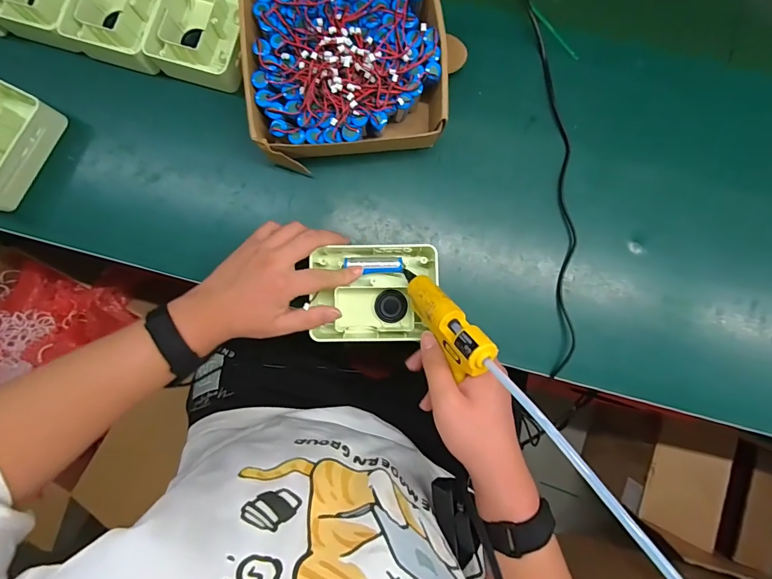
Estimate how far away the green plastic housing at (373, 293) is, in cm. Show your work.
Edges: (309, 266), (438, 266)
Actual size ≈ 14.8 cm
Size in the image = 438 - 309 = 129 px
Focal length ≈ 390 px
Depth = focal length × actual size / size in the image = 390 × 14.8 / 129 = 44.7 cm
